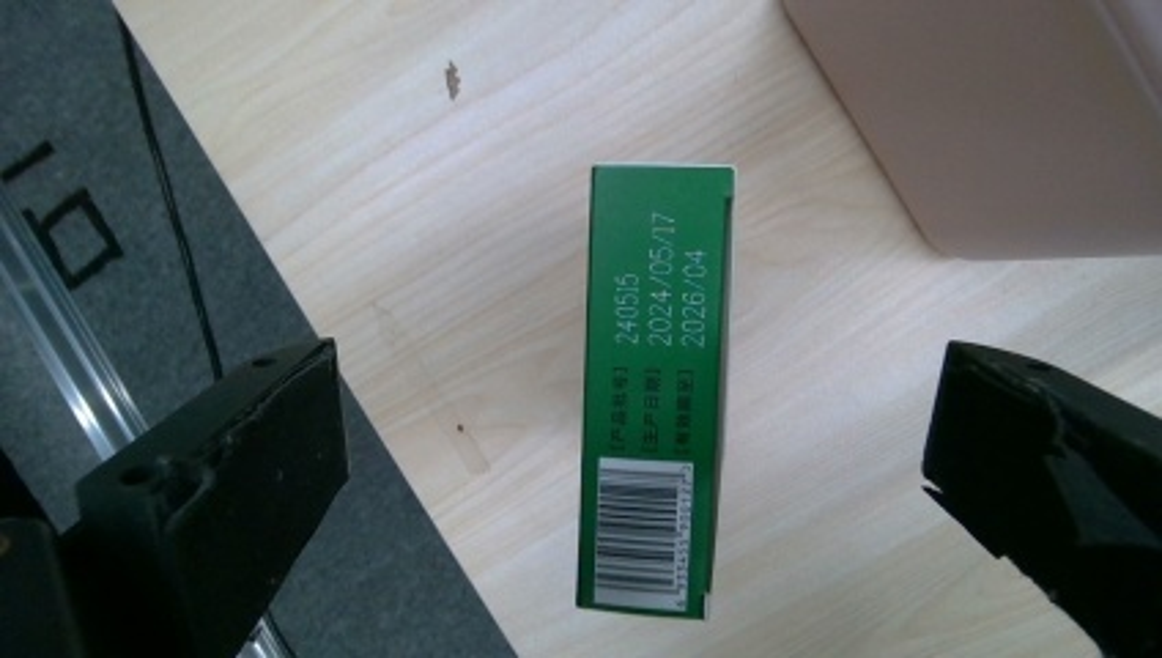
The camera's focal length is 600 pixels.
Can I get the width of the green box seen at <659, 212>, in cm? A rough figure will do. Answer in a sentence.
A gripper closing on the green box seen at <659, 212> needs an opening of about 3 centimeters.

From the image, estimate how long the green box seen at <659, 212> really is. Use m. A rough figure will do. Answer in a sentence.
The actual length of the green box seen at <659, 212> is close to 0.09 meters.

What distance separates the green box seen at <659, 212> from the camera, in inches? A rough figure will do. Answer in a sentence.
Seen from the camera, the green box seen at <659, 212> lies at a depth of 5 inches.

